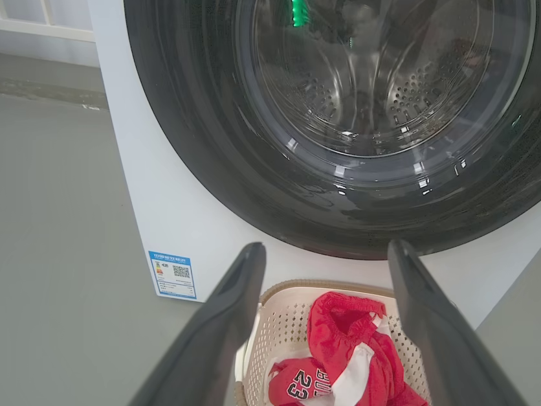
> Point (0, 64) — depth?
1538 mm.
> Tell me the distance between point (252, 11) and point (413, 214).
304 mm.
> Could you work out the distance between point (399, 388) and point (281, 223)?
314 mm.
> Distance, point (103, 15) to point (432, 151)?
414 mm.
> I'd like the distance from the camera to point (399, 388).
439 mm.
> How far away from the viewer does point (103, 15) sit?
377 mm.
